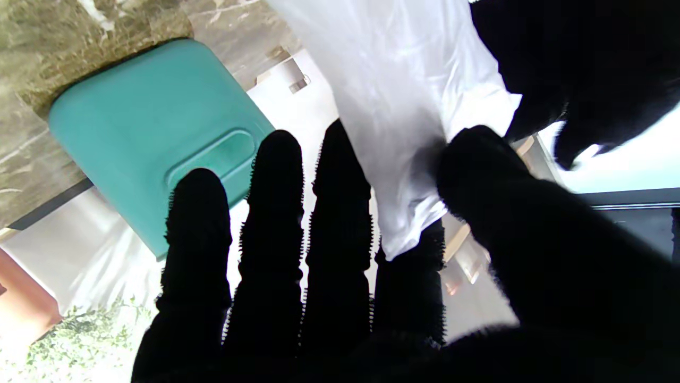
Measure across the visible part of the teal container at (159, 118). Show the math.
Actual size ≈ 14.6 cm
Opposite edges: (98, 190), (234, 79)
Size in pixels = √((234 - 98)² + (190 - 79)²) = 176 px
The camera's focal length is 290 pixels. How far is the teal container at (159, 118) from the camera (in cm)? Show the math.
Depth = focal length × actual size / size in pixels = 290 × 14.6 / 176 = 24.1 cm
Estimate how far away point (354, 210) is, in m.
0.099
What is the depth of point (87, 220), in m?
0.485
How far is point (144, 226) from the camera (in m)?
0.230
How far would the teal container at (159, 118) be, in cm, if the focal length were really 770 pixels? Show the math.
Depth = focal length × actual size / size in pixels = 770 × 14.6 / 176 = 63.9 cm
